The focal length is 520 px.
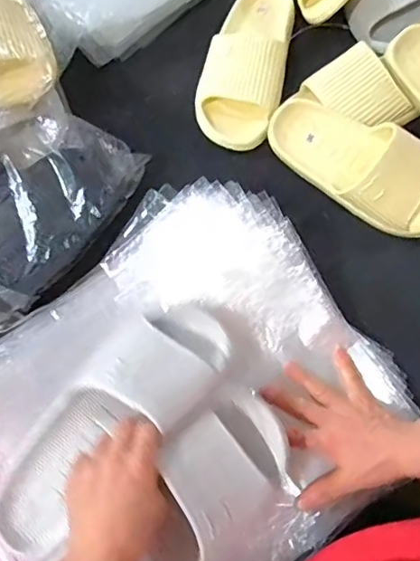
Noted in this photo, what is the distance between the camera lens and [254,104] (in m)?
0.67

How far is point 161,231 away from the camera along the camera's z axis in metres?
0.57

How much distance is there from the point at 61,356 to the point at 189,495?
0.21 metres

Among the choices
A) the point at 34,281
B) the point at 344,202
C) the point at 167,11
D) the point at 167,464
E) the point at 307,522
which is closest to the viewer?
the point at 167,464

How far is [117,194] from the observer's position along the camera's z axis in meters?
0.61

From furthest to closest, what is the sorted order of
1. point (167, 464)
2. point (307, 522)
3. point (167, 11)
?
point (167, 11) → point (307, 522) → point (167, 464)

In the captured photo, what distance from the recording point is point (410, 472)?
1.455 feet

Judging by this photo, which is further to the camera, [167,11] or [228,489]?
[167,11]

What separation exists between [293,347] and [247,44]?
1.288ft

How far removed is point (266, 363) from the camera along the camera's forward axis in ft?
1.79

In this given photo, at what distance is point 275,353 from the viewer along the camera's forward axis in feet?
1.80

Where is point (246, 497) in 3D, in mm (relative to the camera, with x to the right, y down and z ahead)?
(30, 178, 426)

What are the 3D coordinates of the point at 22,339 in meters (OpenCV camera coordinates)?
(-0.194, 0.062, 0.547)

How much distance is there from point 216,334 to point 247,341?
4.9cm

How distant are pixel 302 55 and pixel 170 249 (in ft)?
1.30

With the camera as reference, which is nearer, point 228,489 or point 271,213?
point 228,489

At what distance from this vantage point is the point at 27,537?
1.458 feet

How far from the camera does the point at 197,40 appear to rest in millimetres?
810

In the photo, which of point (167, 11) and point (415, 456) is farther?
point (167, 11)

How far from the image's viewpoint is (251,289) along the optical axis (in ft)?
1.79

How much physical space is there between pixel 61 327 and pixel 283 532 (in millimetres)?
298

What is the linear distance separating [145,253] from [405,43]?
1.342 feet

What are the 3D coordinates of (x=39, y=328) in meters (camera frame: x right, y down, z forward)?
(-0.178, 0.051, 0.551)
